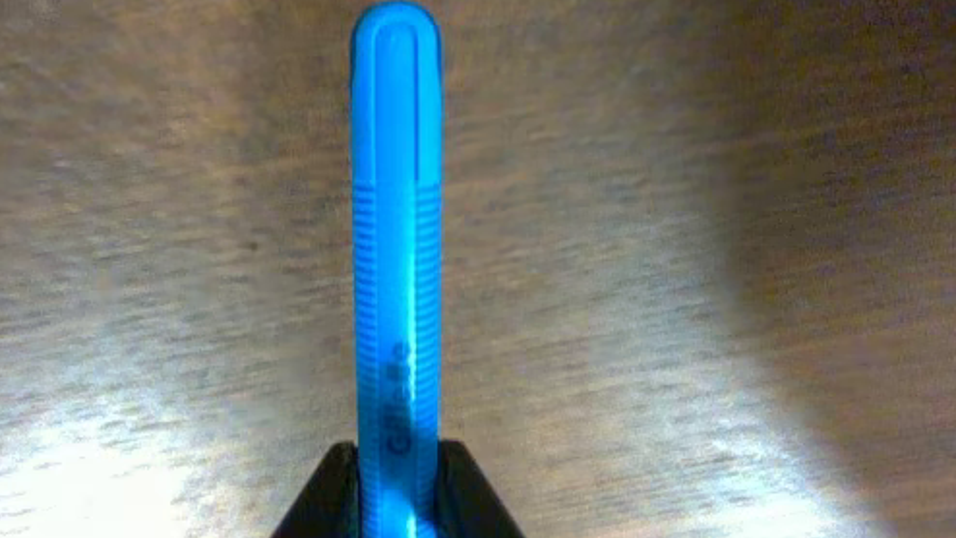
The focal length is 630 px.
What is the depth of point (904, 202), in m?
0.093
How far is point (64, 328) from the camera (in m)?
0.099
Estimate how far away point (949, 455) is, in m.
0.109
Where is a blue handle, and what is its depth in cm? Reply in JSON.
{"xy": [395, 47], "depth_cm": 6.8}
